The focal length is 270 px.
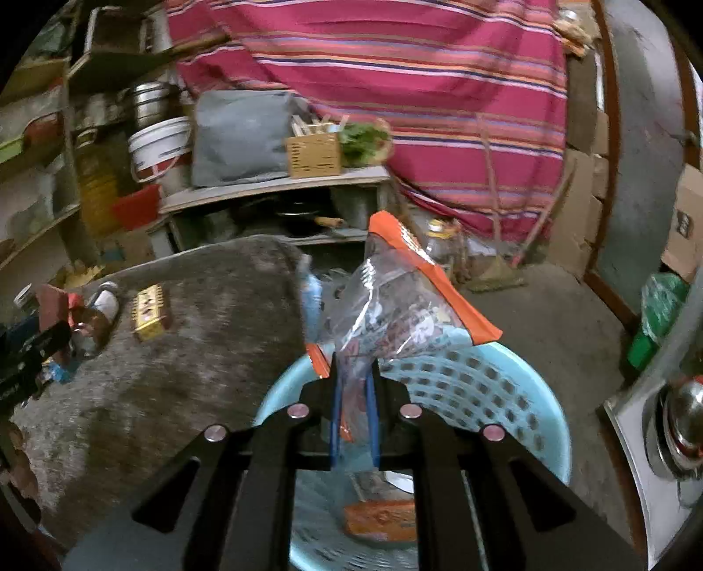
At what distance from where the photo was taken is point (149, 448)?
0.156m

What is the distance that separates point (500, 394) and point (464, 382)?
4.5 centimetres

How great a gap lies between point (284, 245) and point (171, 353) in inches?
12.25

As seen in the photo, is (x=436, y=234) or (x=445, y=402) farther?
(x=436, y=234)

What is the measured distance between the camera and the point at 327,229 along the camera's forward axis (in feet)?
2.826

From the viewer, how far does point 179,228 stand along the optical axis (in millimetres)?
808

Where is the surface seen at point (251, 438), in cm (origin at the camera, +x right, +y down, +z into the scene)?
(-3.0, 4.5, 6.8)

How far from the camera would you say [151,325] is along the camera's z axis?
282 mm

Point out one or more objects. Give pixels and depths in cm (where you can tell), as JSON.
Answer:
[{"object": "light blue basket", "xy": [475, 378], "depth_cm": 25.5}, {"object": "counter", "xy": [185, 352], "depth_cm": 26.0}, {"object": "clear plastic wrapper", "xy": [396, 303]}, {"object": "orange packet", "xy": [380, 521]}]

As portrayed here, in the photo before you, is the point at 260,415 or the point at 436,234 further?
the point at 436,234

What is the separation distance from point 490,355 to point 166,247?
96.8 cm

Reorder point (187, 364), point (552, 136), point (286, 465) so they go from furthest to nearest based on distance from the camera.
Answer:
point (552, 136) → point (187, 364) → point (286, 465)

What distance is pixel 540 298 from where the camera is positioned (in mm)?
1046

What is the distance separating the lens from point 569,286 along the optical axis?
109.6 cm

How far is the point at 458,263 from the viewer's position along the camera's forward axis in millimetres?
1103

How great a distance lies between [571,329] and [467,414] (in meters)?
0.993

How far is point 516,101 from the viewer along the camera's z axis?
0.856m

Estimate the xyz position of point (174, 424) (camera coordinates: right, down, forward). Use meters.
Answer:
(-0.161, 0.123, 0.181)
